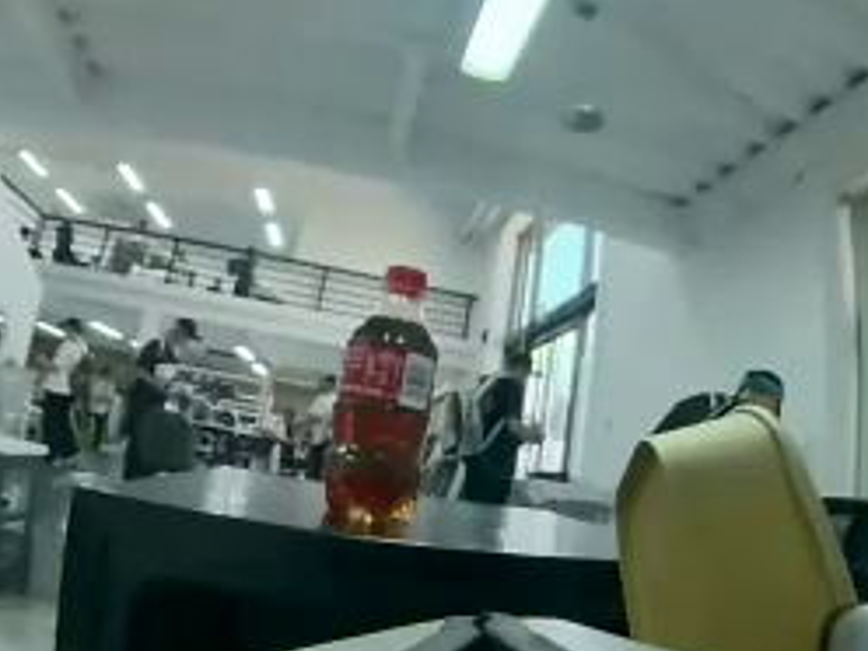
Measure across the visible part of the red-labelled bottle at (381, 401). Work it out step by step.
Real size ≈ 5.4 cm
Edge pixels: (337, 394), (430, 409)
Size in pixels = √((430 - 337)² + (409 - 394)²) = 94 px
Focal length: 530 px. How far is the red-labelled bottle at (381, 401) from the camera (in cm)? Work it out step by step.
Depth = focal length · real size / size in pixels = 530 · 5.4 / 94 = 30.4 cm
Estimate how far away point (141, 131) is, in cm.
258.4
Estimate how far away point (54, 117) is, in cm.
249.6
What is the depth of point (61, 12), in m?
1.998
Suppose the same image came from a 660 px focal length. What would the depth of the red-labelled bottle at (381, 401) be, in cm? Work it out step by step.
Depth = focal length · real size / size in pixels = 660 · 5.4 / 94 = 37.9 cm
